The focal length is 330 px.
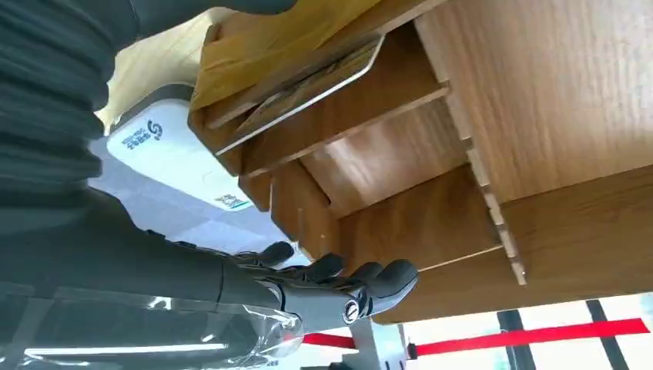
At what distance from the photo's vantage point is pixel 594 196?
18.0 centimetres

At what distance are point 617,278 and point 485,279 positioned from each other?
60mm

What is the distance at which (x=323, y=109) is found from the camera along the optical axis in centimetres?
14.3

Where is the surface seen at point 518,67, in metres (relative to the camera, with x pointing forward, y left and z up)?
(0.152, -0.088, 0.055)

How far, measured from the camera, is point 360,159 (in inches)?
7.81

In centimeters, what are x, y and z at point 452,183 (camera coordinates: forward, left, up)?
(19.0, -7.2, 0.3)

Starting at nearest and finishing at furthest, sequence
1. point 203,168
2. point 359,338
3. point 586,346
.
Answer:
point 203,168, point 359,338, point 586,346

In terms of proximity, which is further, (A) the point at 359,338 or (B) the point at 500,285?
(A) the point at 359,338

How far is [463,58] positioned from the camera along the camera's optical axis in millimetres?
153

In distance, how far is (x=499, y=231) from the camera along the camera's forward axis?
156 mm

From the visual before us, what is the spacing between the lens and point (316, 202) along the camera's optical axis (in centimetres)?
21.3

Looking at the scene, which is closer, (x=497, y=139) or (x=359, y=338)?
(x=497, y=139)

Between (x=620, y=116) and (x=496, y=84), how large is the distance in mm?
63

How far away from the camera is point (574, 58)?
0.479 ft

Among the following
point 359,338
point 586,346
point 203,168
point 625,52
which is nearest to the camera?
point 625,52

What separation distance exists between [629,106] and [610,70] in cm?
2.3

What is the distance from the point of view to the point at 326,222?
218 mm

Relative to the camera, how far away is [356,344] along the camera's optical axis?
117.0 centimetres

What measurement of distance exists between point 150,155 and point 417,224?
182 millimetres

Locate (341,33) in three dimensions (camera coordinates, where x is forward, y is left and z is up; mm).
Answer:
(113, -5, 53)

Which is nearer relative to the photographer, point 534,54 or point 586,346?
point 534,54

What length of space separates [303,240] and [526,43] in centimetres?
14.5

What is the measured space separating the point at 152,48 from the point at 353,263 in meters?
0.171
